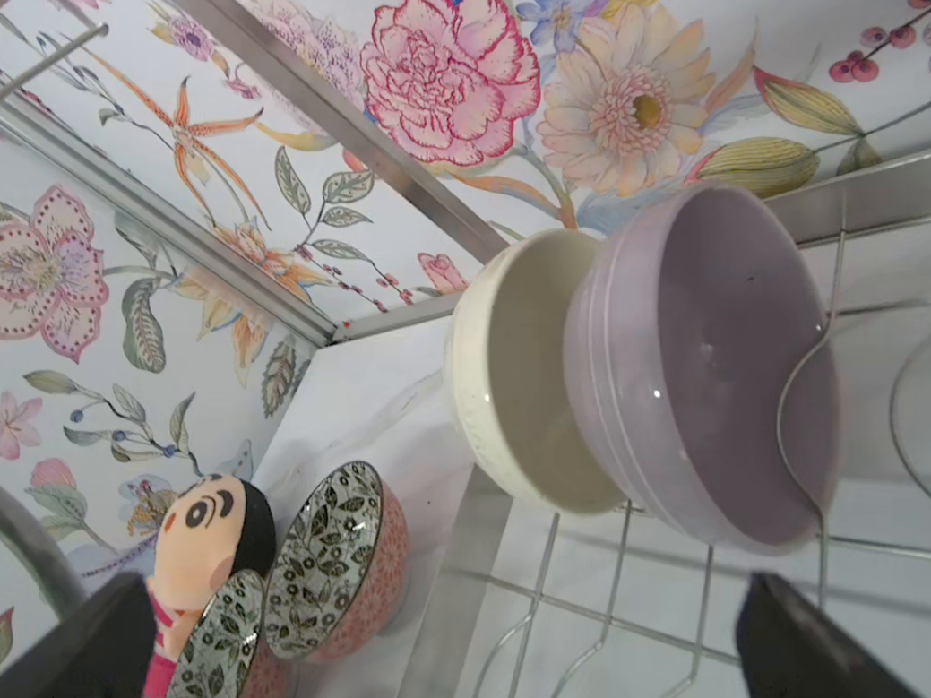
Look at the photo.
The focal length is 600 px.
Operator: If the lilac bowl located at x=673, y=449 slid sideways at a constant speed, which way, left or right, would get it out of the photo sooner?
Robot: right
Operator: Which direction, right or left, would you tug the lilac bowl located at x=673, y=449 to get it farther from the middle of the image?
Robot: right
